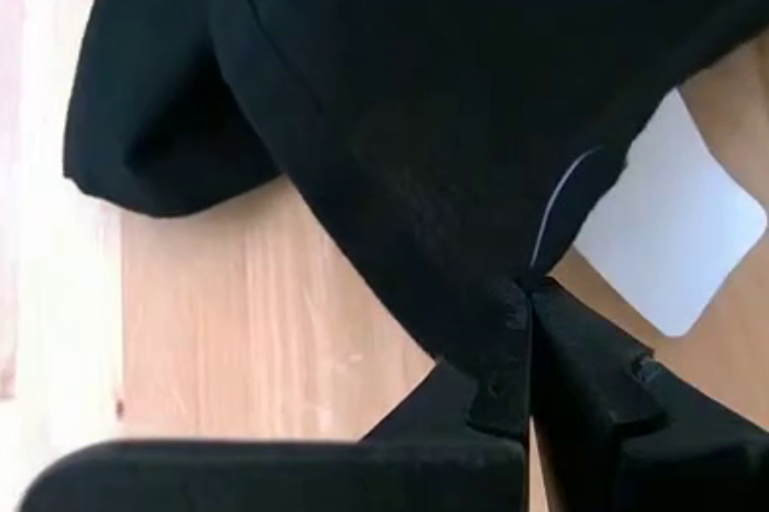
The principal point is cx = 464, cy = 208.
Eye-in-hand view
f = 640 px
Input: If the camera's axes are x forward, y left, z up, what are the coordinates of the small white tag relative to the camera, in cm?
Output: (15.4, -5.1, -0.4)
